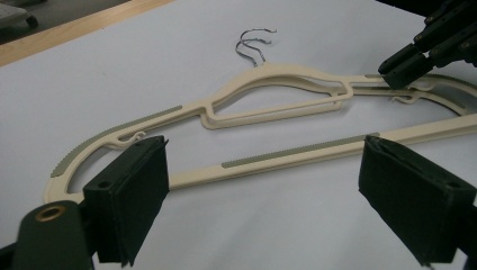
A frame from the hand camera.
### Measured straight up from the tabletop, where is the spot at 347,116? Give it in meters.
0.000m

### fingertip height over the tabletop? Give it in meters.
0.098m

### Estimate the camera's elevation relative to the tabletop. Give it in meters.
0.192m

